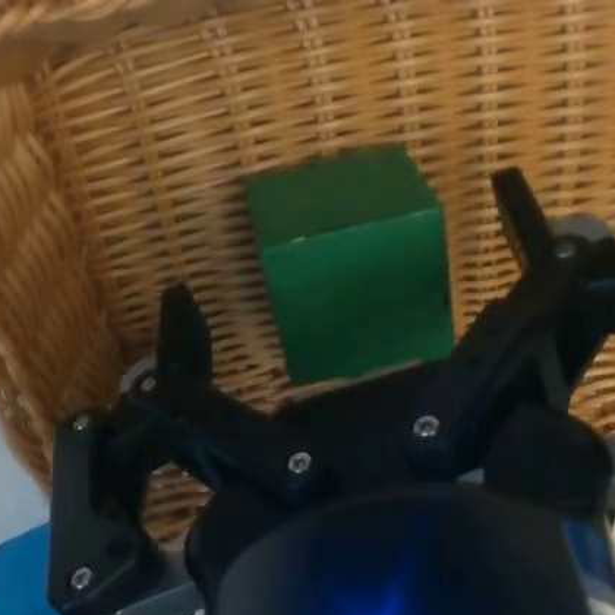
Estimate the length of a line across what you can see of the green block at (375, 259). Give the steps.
Actual size ≈ 4.9 cm
Opposite edges: (269, 285), (445, 243)
Size in the image = sqrt((445 - 269)^2 + (285 - 243)^2) = 181 px
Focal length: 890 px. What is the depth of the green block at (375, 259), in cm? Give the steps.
Distance from the camera = focal length * actual size / size in the image = 890 * 4.9 / 181 = 24.1 cm
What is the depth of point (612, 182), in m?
0.292
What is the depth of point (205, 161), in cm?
28.0
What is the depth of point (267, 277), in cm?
24.5
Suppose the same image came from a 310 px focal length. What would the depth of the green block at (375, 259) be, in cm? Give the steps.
Distance from the camera = focal length * actual size / size in the image = 310 * 4.9 / 181 = 8.4 cm
